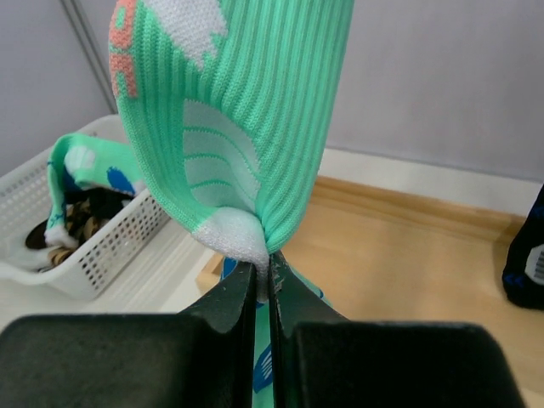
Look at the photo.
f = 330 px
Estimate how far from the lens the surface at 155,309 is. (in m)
0.427 metres.

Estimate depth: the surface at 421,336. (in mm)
33 millimetres.

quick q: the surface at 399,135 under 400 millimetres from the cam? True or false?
False.

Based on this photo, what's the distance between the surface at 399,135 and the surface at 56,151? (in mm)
569 millimetres.

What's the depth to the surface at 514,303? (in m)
0.372 metres.

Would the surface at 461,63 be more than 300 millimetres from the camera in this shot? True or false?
True.

